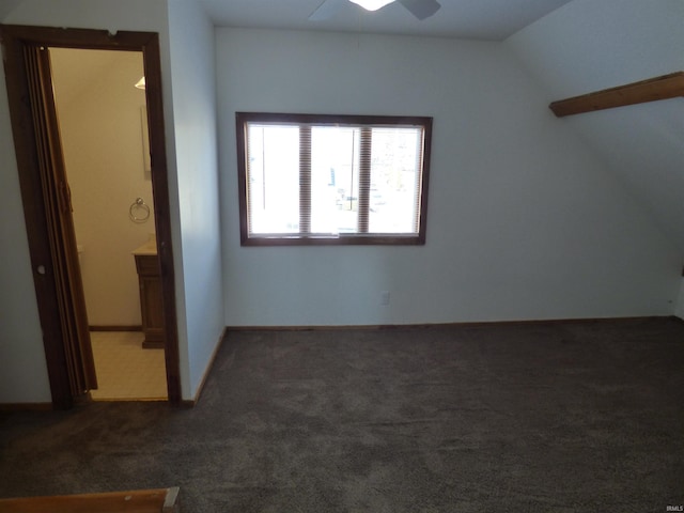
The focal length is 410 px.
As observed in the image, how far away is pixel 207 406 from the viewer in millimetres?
2703

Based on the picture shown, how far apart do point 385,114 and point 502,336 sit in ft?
7.53

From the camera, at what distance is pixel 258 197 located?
363 centimetres

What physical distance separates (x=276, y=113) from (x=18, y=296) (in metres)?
2.21

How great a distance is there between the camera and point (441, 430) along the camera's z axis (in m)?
2.52

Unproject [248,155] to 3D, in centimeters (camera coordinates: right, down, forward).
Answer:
(-80, -87, 354)

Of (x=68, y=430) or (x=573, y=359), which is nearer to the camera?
(x=68, y=430)

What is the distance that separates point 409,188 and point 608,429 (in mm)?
2305

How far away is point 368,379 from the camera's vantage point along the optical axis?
308 centimetres

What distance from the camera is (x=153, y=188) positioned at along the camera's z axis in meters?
2.40

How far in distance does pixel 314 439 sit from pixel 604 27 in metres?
3.04

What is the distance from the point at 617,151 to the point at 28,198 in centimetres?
432

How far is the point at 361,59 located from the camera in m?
3.44

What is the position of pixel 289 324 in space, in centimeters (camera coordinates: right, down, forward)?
(-50, 64, 390)

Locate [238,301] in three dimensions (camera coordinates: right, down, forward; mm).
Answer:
(-954, 420, 3814)

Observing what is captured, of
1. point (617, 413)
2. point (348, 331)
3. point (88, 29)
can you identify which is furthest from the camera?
point (348, 331)

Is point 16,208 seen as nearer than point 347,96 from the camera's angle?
Yes

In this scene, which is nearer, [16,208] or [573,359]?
[16,208]

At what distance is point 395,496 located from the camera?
2016mm

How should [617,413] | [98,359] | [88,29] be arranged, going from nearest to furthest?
[88,29] → [617,413] → [98,359]

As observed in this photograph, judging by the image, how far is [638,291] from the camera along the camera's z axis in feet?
13.8

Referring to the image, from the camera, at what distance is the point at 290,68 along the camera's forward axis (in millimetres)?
3396

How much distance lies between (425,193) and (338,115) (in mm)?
1028
